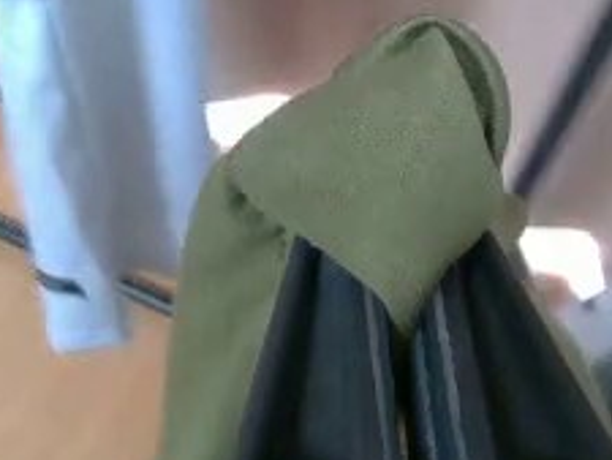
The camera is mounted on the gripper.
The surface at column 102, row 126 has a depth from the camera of 59.0 cm.
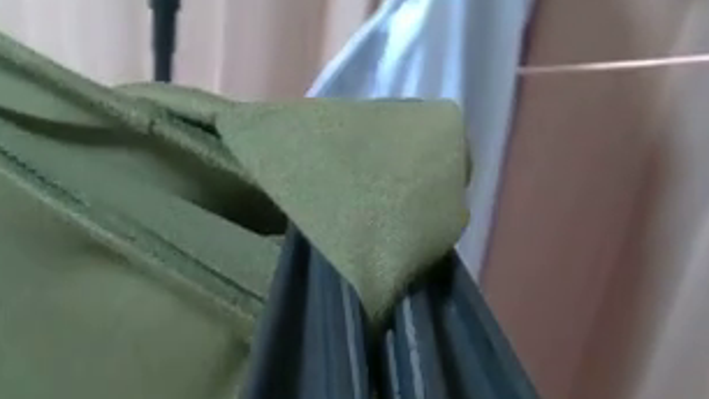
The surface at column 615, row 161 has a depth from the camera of 70.4 cm.
